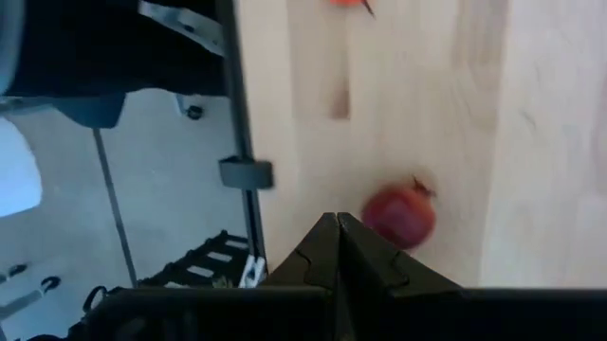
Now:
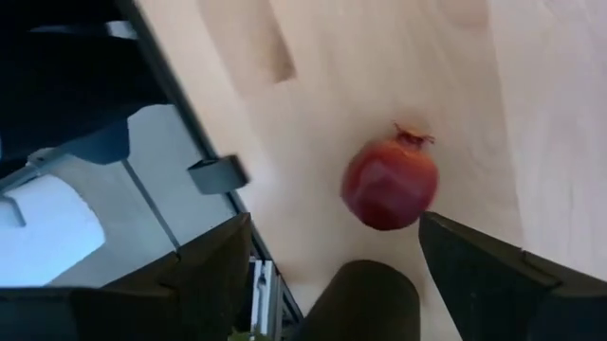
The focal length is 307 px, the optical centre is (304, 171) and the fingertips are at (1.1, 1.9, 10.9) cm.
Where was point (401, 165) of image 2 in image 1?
[414, 207]
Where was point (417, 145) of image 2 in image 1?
[426, 196]
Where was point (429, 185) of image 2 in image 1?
[427, 227]
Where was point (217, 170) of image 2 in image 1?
[250, 169]
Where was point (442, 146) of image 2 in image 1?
[440, 201]
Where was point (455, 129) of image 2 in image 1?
[454, 193]
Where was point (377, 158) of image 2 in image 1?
[400, 198]
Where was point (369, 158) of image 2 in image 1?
[393, 196]
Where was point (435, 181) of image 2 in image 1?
[432, 225]
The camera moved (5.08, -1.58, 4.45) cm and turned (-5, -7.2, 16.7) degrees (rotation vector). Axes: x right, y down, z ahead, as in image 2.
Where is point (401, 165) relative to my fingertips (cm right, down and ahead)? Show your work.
Same point in image 1: (414, 207)
Lens distortion: small
Without the rotation = (414, 207) rotated by (5, 7.2, -16.7) degrees = (461, 141)
Parallax in x = 461 - 401 = 60 px
Pixels from centre = 461 - 304 = 157 px
Depth = (focal length * move right - pixels from centre * move ahead) / parallax = (307 * 5.08 - 157 * 4.45) / 60 = (1559.56 - 698.65) / 60 = 860.91 / 60 = 14.3 cm
Right of the camera = (x - centre x) * depth / focal length = (401 - 304) * 14.3 / 307 = 4.5 cm
Down from the camera = (y - centre y) * depth / focal length = (165 - 171) * 14.3 / 307 = -0.3 cm
From the fingertips = (right, down, depth) - fingertips = (4.5, -0.3, 14.3) - (1.1, 1.9, 10.9) = (3.4, -2.2, 3.4) cm
Between the fingers? no
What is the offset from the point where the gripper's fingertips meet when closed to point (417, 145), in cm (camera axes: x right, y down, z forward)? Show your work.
Same point in image 1: (426, 196)
Lens distortion: small
Without the rotation = (426, 196) rotated by (5, 7.2, -16.7) degrees = (471, 126)
Parallax in x = 471 - 417 = 54 px
Pixels from centre = 471 - 304 = 167 px
Depth = (focal length * move right - pixels from centre * move ahead) / parallax = (307 * 5.08 - 167 * 4.45) / 54 = (1559.56 - 743.15) / 54 = 816.41 / 54 = 15.1 cm
Right of the camera = (x - centre x) * depth / focal length = (417 - 304) * 15.1 / 307 = 5.6 cm
Down from the camera = (y - centre y) * depth / focal length = (145 - 171) * 15.1 / 307 = -1.3 cm
From the fingertips = (right, down, depth) - fingertips = (5.6, -1.3, 15.1) - (1.1, 1.9, 10.9) = (4.5, -3.2, 4.2) cm
Between the fingers? no
